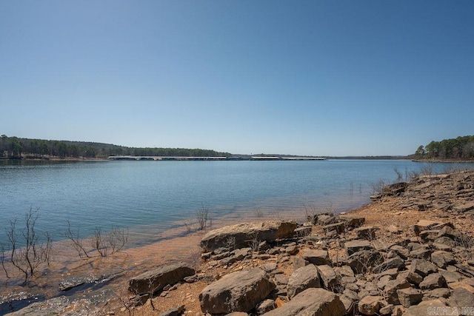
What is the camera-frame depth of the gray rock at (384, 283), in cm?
544.5
